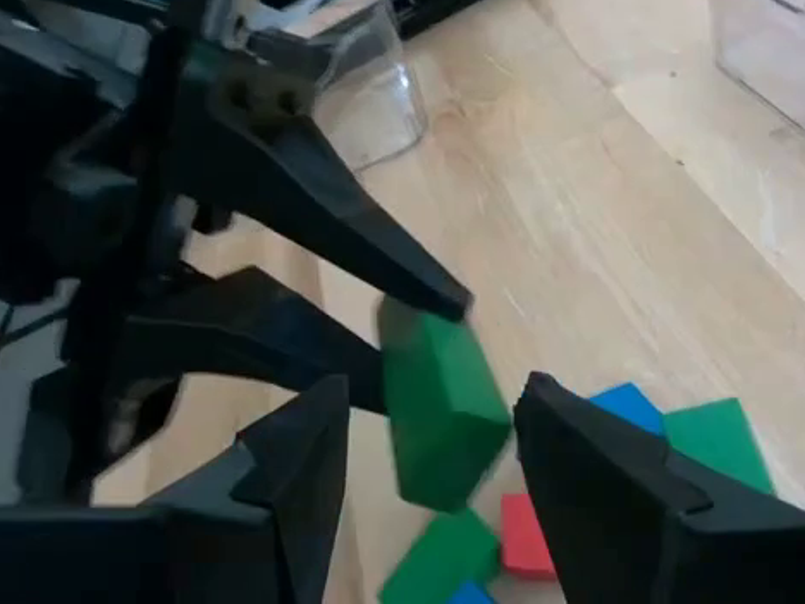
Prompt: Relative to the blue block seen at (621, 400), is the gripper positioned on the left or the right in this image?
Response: left

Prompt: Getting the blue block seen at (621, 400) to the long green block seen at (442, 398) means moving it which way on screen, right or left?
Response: left

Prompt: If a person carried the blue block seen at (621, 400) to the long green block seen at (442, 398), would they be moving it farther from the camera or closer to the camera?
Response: closer

